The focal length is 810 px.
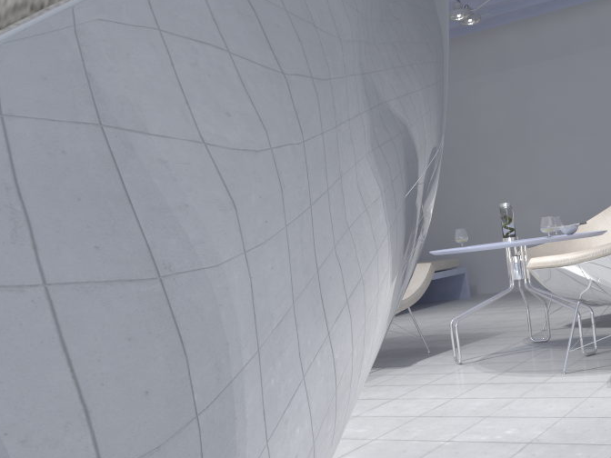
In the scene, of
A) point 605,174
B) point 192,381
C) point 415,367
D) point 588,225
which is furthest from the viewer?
point 605,174

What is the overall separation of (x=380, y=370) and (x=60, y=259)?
3679 mm

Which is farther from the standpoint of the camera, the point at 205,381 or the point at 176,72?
the point at 205,381

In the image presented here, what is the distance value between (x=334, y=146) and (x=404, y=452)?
6.78 ft

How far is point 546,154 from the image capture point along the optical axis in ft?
24.7

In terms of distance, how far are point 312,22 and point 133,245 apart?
9 cm

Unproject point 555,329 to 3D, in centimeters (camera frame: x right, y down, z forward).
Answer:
(141, 57, 446)

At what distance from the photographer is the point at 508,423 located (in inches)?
94.7

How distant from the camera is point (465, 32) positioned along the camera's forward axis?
294 inches

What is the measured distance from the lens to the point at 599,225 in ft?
15.5

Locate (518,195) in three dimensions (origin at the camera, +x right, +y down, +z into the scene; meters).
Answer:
(2.06, -0.32, 7.70)

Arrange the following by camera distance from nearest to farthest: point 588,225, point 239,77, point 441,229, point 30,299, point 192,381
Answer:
point 30,299 < point 239,77 < point 192,381 < point 588,225 < point 441,229

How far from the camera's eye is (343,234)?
0.33 m

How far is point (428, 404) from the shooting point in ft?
9.33

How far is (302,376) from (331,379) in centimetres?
5

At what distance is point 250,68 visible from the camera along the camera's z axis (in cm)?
24

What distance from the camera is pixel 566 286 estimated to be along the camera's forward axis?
119 inches

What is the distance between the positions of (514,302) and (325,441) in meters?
6.33

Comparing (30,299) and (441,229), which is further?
(441,229)

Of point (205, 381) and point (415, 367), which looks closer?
point (205, 381)

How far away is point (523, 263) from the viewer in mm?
3686

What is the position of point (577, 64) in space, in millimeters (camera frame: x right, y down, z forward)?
(2502, -1518, 7320)

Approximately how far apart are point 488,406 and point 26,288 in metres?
2.63
